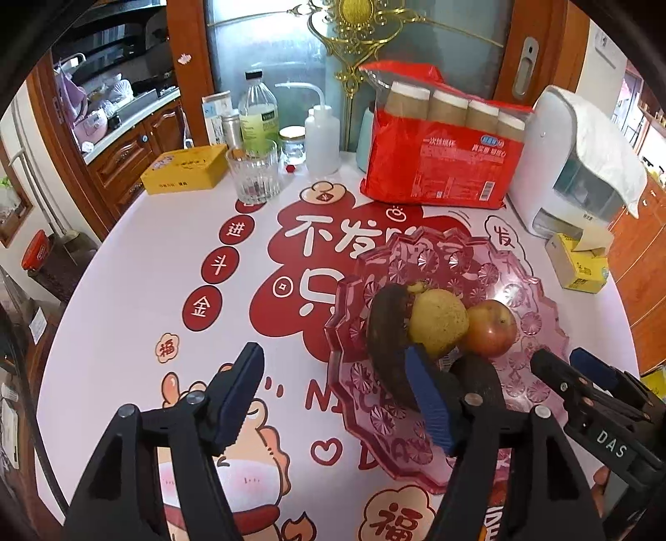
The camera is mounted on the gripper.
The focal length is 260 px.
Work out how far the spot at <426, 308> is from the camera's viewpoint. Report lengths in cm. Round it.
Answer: About 22 cm.
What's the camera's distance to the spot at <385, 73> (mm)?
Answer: About 247 mm.
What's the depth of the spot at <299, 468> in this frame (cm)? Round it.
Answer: About 19 cm.
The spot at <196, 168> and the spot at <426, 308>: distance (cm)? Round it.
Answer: About 44 cm.
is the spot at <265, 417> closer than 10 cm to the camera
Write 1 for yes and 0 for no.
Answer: 0
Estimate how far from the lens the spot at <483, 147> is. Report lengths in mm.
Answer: About 305 mm.
